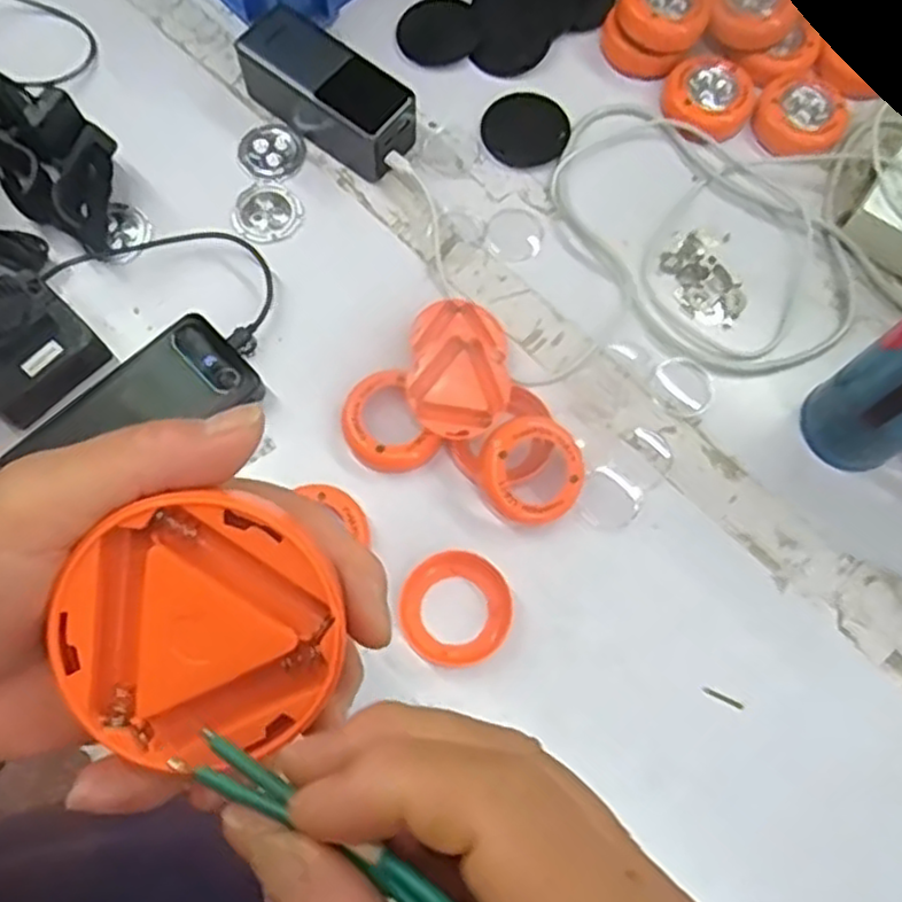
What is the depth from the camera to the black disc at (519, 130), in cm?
59.7
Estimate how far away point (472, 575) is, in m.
0.471
